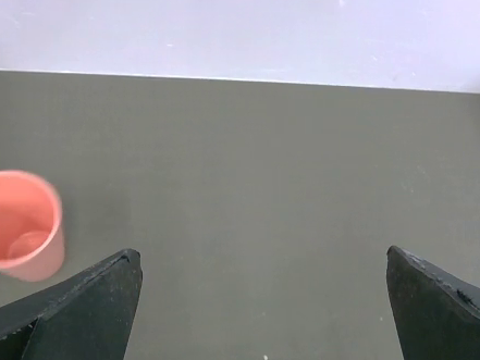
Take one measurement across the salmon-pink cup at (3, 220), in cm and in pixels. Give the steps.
Actual size ≈ 9.0 cm
Edge pixels: (3, 171), (3, 272)
Apparent size = 272 - 171 = 101 px
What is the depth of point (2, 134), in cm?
52.0
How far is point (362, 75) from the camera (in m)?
0.69
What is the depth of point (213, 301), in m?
0.51
